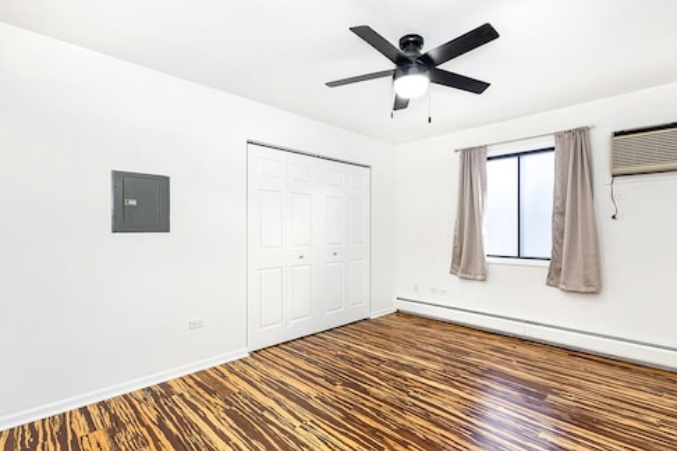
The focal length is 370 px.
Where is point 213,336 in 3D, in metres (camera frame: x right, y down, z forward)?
(-1.15, 1.03, 3.48)

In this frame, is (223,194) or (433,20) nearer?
(433,20)

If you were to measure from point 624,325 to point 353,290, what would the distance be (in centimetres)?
298

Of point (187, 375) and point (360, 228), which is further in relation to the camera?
point (360, 228)

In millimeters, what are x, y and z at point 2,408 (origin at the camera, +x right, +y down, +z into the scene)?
(-2114, 1157, 2427)

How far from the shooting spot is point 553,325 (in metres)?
3.86

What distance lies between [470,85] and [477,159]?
2.20 meters

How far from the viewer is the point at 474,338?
4.15 meters

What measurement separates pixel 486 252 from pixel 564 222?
1004 millimetres

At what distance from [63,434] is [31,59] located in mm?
2451

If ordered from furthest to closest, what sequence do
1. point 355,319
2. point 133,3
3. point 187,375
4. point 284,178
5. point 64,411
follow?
1. point 355,319
2. point 284,178
3. point 187,375
4. point 64,411
5. point 133,3

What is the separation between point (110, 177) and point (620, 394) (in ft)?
14.0

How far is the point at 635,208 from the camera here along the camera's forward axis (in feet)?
11.0

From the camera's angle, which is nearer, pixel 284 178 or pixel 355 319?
pixel 284 178

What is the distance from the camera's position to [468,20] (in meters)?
2.22

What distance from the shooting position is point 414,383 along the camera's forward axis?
300 centimetres

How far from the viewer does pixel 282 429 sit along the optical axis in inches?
93.5

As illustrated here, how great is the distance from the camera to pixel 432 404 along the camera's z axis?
104 inches

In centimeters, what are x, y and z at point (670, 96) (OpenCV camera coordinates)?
(302, -117, 317)

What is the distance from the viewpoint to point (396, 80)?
7.73ft

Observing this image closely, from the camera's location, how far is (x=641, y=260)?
332 centimetres

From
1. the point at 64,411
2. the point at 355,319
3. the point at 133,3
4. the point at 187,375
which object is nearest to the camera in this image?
the point at 133,3

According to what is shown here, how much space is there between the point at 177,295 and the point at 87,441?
46.5 inches
